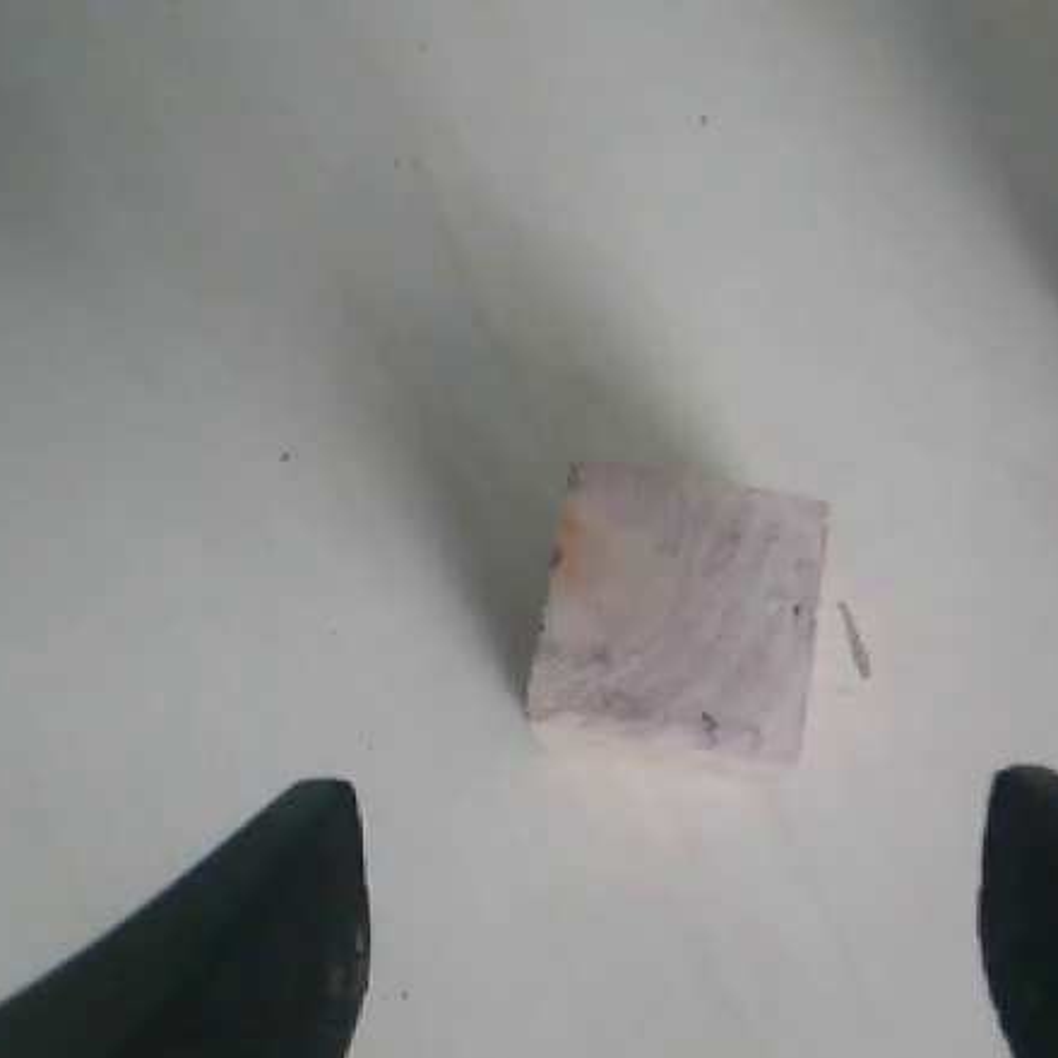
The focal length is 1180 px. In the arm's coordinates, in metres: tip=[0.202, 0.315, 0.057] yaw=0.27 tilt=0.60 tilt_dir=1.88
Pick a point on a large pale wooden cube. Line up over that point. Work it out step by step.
Large pale wooden cube: pixel (681, 602)
Where the gripper would land: (673, 847)
Error right in the picture ~ 0.001 m
Error up in the picture ~ 0.034 m
Picture right, in the arm's axes = (cos(yaw), sin(yaw)) = (cos(0.27), sin(0.27)) = (0.964, 0.267)
Picture up, in the arm's axes = (-sin(yaw), cos(yaw)) = (-0.267, 0.964)
Move = error right * picture right + error up * picture up = 0.001 * (0.964, 0.267) + 0.034 * (-0.267, 0.964) = (-0.008, 0.033) m
Goal = tip + move = (0.202, 0.315) + (-0.008, 0.033) = (0.194, 0.348) m
Length of the move = sqrt((-0.008)**2 + 0.033**2) = 0.034 m
Lined up already (within 0.02 m)? 0.034 >= 0.02, so no
